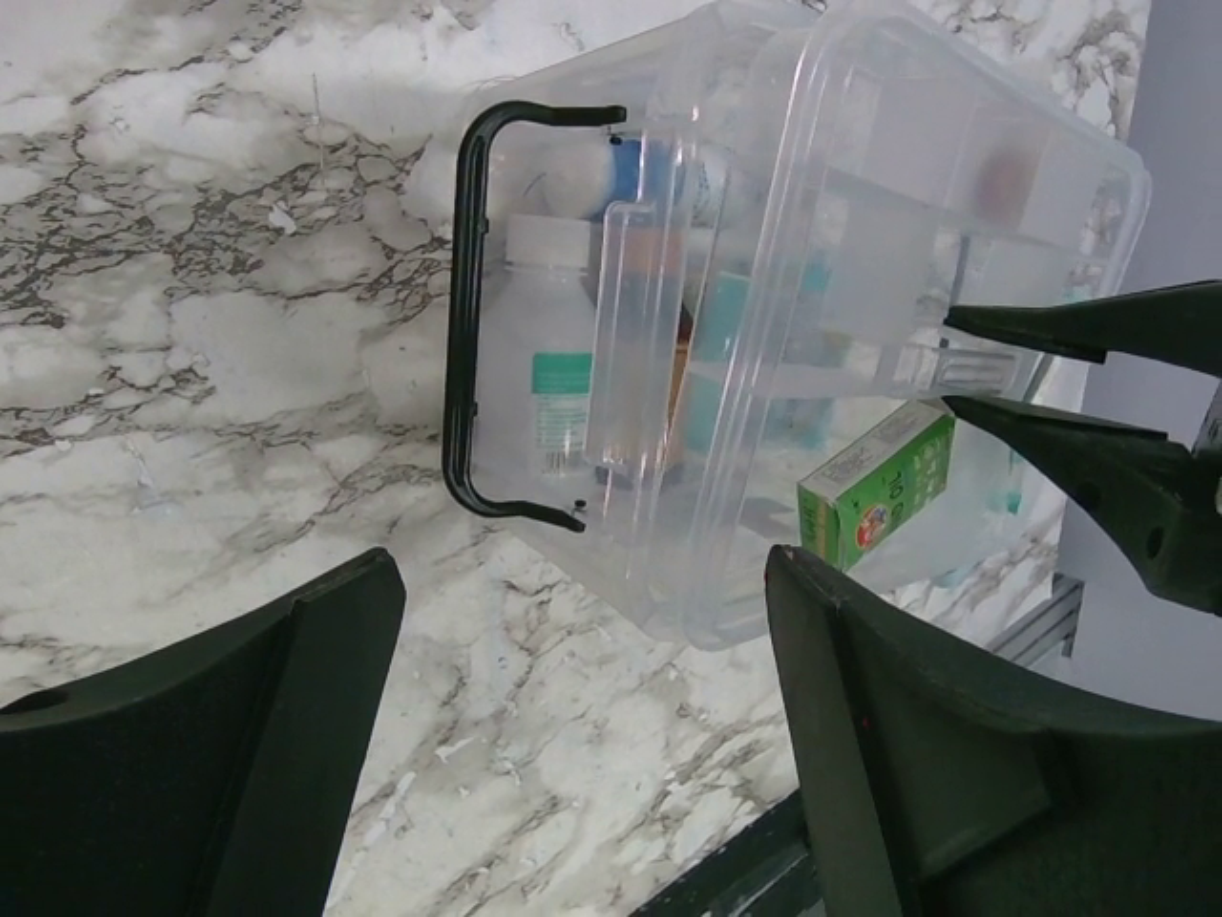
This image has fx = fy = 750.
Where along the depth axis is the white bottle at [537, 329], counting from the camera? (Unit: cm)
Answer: 25.2 centimeters
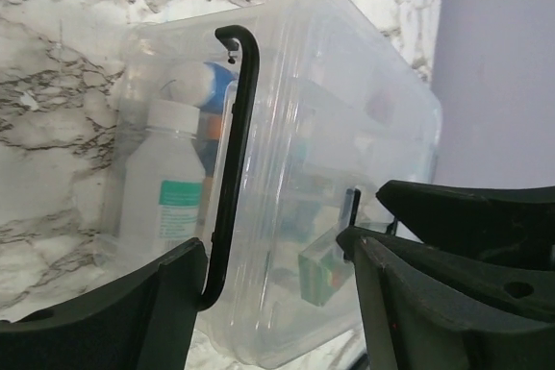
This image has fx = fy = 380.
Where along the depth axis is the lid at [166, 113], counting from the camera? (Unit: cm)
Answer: 22.6 centimeters
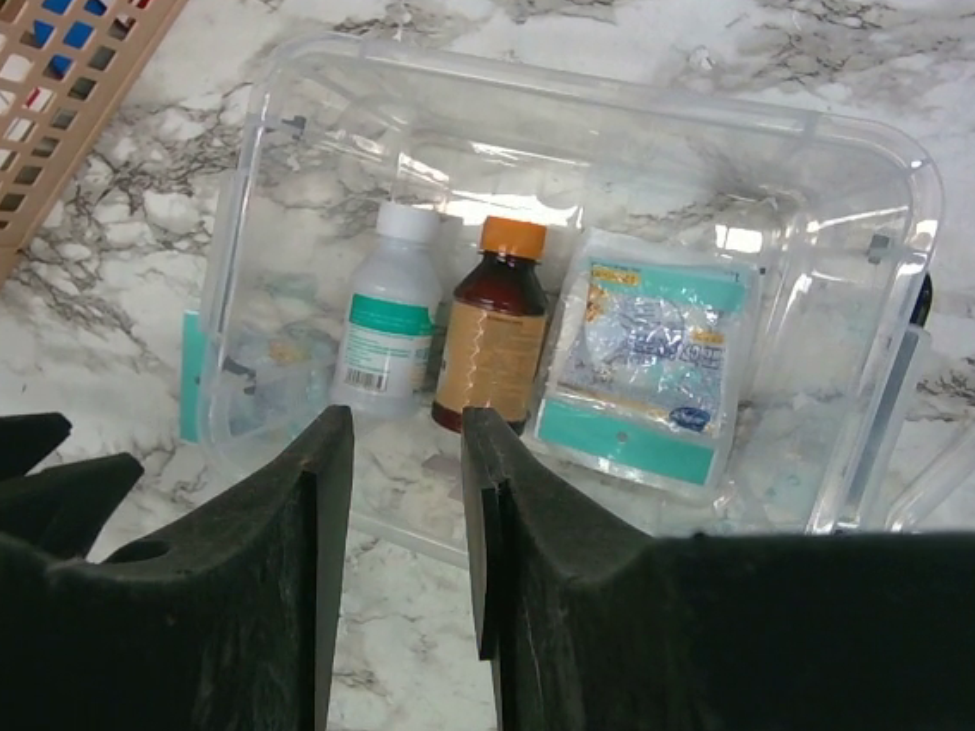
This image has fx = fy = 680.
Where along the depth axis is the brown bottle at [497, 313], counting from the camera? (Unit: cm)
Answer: 29.6 centimeters
